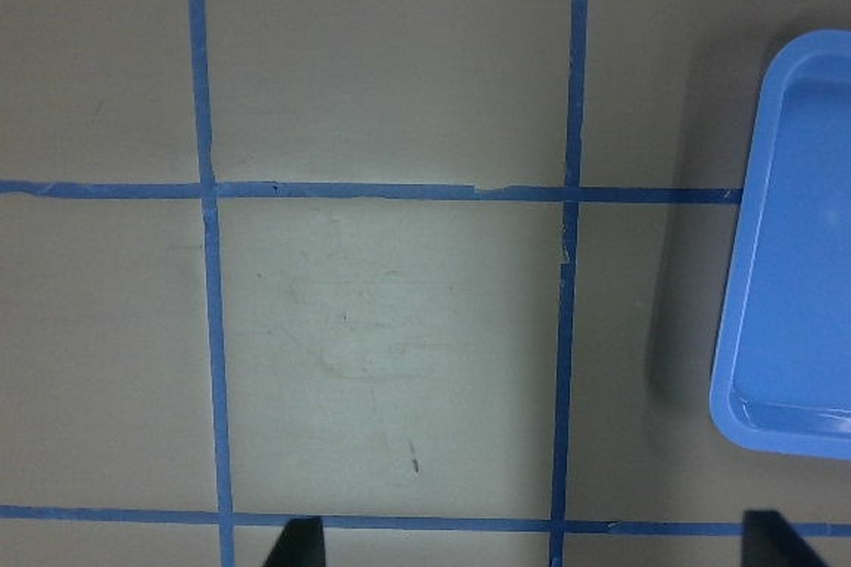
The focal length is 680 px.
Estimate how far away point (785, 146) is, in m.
0.440
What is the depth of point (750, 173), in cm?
41.5
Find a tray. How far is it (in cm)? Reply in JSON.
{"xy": [825, 223], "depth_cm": 44.9}
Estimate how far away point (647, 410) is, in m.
0.476
